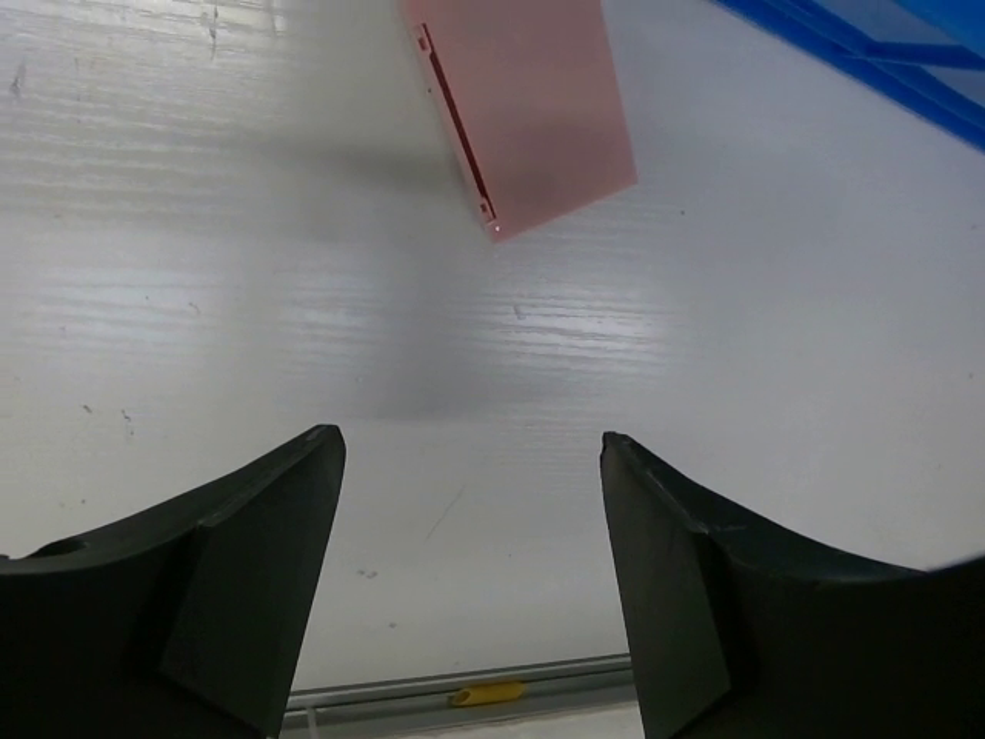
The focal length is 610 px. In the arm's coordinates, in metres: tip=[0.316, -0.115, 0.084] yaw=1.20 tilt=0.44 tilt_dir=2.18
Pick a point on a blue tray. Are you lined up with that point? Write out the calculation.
Blue tray: pixel (924, 46)
Where the gripper would land: (423, 321)
Offset right in the image ≈ 0.127 m
Offset up in the image ≈ 0.087 m
Image right, in the arm's axes = (cos(yaw), sin(yaw)) = (cos(1.20), sin(1.20)) = (0.362, 0.932)
Image up, in the arm's axes = (-sin(yaw), cos(yaw)) = (-0.932, 0.362)
Move = offset right × image right + offset up × image up = 0.127 × (0.362, 0.932) + 0.087 × (-0.932, 0.362) = (-0.035, 0.150) m
Target = tip + move = (0.316, -0.115) + (-0.035, 0.150) = (0.281, 0.035) m
Length of the move = √((-0.035)² + 0.150²) = 0.154 m
Lined up (within 0.02 m)? 0.154 ≥ 0.02, so no
